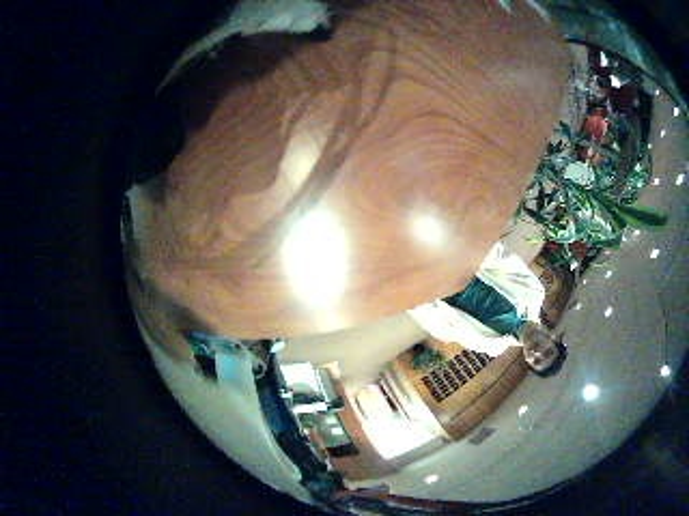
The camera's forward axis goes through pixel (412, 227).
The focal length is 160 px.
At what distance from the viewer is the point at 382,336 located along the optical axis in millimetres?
2162

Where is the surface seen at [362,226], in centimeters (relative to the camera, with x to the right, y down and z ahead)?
(-3.9, 0.0, 12.1)

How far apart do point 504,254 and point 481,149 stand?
27.84 inches

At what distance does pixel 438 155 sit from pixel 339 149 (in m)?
0.074

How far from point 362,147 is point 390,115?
0.087ft

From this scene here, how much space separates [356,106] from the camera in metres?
0.074

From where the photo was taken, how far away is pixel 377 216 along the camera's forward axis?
0.404 ft

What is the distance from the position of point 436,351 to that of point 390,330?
256.0 centimetres

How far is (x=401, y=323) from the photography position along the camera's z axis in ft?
7.196

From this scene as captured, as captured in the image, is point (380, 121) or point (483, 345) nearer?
point (380, 121)

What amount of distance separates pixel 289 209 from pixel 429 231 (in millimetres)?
125

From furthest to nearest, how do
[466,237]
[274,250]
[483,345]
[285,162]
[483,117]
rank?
[483,345] > [466,237] > [483,117] > [274,250] > [285,162]

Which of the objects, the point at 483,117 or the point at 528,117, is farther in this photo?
the point at 528,117

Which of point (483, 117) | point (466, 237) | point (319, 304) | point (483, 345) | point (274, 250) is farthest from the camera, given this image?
point (483, 345)

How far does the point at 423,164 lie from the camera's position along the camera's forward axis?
0.118 meters

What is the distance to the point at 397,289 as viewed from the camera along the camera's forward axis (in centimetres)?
19.7

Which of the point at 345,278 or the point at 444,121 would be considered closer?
the point at 444,121

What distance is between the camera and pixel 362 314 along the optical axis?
19.3 cm

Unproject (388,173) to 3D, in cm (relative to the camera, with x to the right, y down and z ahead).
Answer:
(-1.7, -3.8, 10.8)

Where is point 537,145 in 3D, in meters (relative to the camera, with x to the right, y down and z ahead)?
(0.189, -0.126, 0.190)

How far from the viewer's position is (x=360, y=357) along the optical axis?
2.329 m

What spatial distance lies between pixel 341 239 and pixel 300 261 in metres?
0.037

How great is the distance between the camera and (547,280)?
518.1 cm
